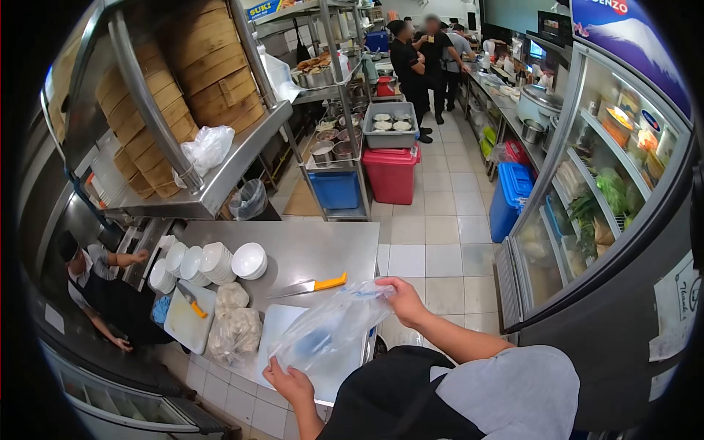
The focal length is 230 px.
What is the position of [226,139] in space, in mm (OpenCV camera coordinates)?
(-204, -116, 278)

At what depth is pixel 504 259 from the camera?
1294mm

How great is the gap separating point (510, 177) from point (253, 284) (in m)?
1.752

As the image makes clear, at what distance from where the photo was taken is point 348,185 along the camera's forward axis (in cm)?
175.9

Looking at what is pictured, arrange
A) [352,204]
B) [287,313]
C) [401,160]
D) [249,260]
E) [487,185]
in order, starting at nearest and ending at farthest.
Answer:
[287,313] < [249,260] < [401,160] < [352,204] < [487,185]

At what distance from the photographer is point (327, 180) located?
1.732 meters

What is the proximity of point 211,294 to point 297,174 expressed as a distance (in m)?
2.064

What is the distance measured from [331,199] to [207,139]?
157.5 cm

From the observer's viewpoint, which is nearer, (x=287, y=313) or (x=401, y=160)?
(x=287, y=313)

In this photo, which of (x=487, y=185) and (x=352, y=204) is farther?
(x=487, y=185)

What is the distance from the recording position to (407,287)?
53.2cm

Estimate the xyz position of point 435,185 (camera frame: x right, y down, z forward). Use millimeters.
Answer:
(729, -323, 2180)

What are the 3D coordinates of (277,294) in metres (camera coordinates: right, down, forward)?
(-0.359, 0.322, 0.863)

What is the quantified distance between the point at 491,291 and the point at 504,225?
1.729 ft

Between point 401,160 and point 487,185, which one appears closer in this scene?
point 401,160

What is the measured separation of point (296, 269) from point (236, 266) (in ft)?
0.935

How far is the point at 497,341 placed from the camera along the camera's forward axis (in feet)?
1.257

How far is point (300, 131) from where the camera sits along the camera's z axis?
3040mm

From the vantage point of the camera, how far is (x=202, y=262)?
2.710 feet

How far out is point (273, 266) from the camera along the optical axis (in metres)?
0.947

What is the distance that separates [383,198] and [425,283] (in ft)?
2.822

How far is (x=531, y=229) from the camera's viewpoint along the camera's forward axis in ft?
3.558

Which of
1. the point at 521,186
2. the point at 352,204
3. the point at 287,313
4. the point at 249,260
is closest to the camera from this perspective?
the point at 287,313
